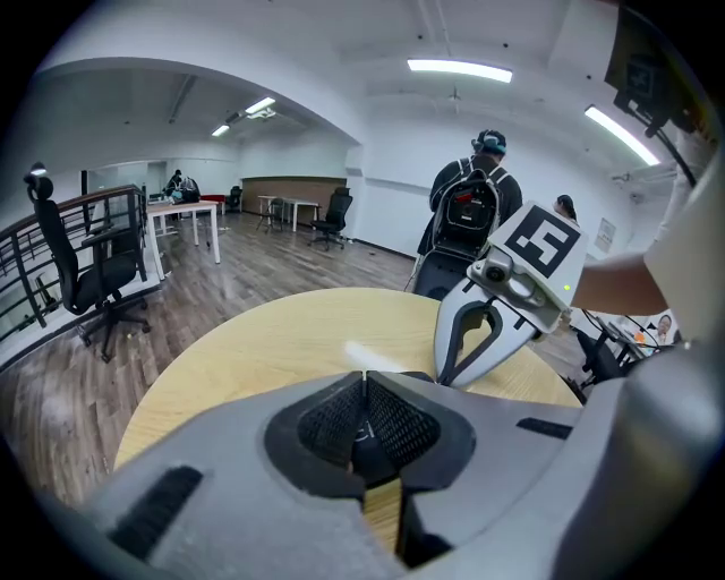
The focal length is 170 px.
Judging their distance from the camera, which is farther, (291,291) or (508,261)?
(291,291)

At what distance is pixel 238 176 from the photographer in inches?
175.07

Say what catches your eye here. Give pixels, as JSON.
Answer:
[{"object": "case", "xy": [360, 436]}]

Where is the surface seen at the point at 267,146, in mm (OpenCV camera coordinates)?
(-2998, -4470, 4076)

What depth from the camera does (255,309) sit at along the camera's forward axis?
8.84 inches

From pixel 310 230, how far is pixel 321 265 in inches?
90.03

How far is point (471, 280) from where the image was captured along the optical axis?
172mm

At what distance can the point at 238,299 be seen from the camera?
131.6 centimetres

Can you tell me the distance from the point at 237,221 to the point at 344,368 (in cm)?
565.6

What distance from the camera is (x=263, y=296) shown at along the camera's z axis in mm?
1448

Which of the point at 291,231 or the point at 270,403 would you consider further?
the point at 291,231

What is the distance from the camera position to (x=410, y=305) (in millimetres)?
334

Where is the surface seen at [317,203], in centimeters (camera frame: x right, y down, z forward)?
(-115.8, -217.5, 406.4)

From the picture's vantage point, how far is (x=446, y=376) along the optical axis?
14.6 centimetres

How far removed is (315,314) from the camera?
0.249 meters

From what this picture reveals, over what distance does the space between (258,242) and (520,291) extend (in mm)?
3382

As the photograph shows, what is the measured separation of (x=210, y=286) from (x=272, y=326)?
5.947ft

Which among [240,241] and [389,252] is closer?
[240,241]
